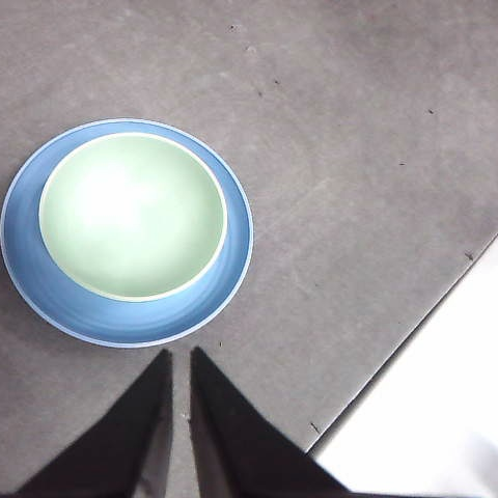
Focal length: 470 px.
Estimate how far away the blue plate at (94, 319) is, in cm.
37.5
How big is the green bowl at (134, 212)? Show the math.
Physical span ~ 14.0 cm
Edge pixels: (39, 217), (226, 217)
Apparent span = 226 - 39 = 187 px
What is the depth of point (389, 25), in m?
0.536
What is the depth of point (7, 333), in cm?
36.0
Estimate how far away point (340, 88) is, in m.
0.490
